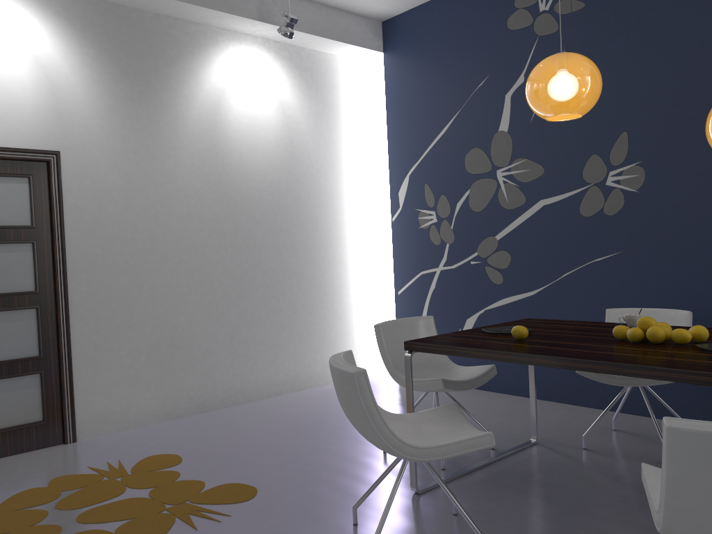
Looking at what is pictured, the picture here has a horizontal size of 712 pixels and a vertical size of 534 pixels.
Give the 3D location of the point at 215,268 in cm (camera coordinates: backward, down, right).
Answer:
(-514, 1, -117)

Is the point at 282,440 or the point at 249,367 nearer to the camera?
the point at 282,440

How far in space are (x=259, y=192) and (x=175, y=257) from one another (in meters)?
0.98

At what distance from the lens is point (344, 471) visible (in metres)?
3.52

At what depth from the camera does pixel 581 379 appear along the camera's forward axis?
4664 millimetres

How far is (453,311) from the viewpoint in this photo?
18.2ft

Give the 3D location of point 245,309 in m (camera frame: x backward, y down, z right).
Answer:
(-5.32, 0.37, -0.95)

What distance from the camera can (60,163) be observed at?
434 centimetres

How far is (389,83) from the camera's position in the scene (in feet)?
19.7

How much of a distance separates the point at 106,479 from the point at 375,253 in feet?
11.5

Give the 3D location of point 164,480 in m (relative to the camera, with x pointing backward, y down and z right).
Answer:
(-3.51, 1.21, -1.09)

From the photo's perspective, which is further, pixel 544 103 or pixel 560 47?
pixel 560 47

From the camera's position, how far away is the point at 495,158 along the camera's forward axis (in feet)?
16.9

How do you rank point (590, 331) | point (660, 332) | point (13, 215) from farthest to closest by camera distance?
point (13, 215) > point (590, 331) > point (660, 332)

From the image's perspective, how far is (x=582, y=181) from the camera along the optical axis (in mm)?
4582

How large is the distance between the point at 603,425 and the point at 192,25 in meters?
4.37

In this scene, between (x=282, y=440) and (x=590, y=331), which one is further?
(x=282, y=440)

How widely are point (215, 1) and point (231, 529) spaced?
389 centimetres

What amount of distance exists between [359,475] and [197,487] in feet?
2.92

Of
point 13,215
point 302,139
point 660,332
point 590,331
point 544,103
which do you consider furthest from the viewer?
point 302,139

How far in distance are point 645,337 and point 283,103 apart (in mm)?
3901

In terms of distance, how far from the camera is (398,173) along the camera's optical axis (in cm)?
598

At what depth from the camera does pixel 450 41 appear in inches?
214
